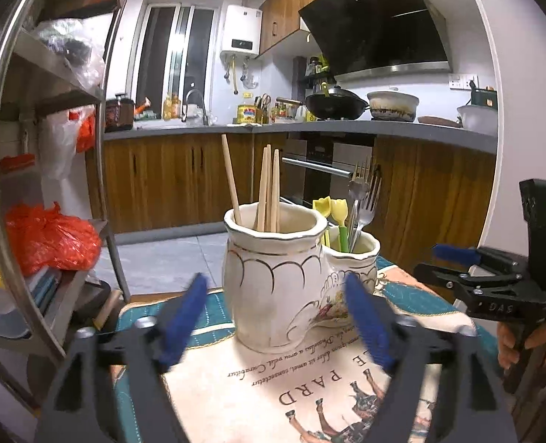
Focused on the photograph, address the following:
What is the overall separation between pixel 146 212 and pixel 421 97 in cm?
185.1

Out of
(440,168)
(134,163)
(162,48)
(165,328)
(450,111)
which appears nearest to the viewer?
(165,328)

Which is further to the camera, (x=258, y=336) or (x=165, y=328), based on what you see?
(x=258, y=336)

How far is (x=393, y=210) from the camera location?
0.63 metres

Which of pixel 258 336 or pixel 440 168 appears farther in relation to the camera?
pixel 440 168

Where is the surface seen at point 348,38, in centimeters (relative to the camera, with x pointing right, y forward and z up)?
(46.2, 99.2, 111.9)

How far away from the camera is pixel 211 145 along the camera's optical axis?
56.93 inches

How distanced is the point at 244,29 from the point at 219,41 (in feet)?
0.85

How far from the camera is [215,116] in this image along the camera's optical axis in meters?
1.85

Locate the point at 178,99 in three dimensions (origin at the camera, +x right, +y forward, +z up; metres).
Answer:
(-0.866, 1.740, 1.123)

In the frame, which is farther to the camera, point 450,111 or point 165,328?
point 450,111

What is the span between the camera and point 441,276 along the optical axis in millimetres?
147

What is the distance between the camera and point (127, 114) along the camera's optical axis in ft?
4.03

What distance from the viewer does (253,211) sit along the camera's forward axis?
21.6 centimetres

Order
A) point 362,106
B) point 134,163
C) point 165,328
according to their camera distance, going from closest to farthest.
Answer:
point 165,328
point 362,106
point 134,163

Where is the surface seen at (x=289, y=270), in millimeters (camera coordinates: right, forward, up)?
(12, 162, -36)

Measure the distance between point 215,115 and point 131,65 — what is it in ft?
3.24

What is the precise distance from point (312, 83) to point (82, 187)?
190.5cm

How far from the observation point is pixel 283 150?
1205 mm

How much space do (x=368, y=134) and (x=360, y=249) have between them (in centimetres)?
57.6

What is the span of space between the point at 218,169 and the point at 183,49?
1.38 m

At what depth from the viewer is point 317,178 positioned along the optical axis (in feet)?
3.17

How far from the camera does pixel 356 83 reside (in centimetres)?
128.7
